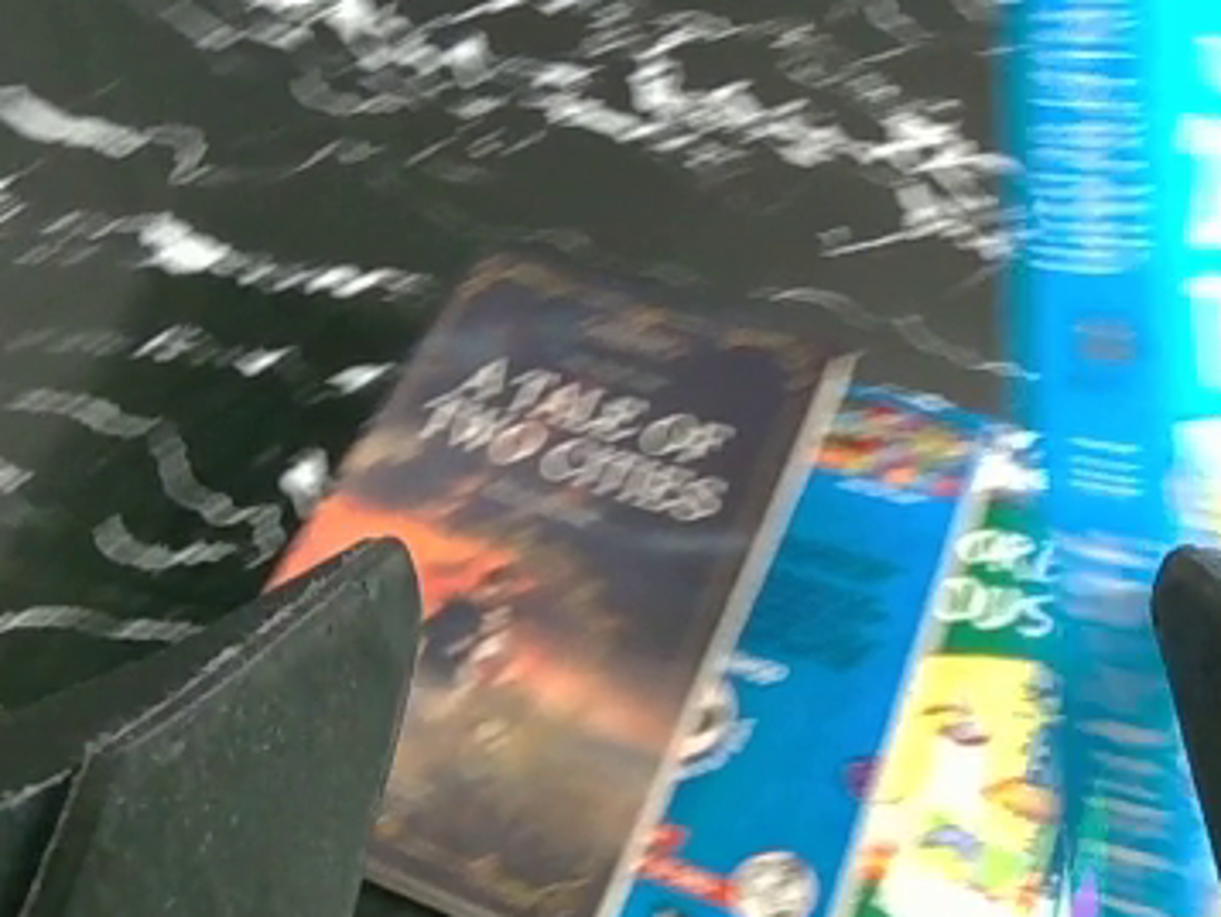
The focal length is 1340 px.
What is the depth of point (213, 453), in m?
0.456
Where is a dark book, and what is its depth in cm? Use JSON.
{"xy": [589, 446], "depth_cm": 44.7}
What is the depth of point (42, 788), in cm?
7.8
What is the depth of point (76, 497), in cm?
44.0
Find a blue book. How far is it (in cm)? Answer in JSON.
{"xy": [743, 891], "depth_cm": 39.1}
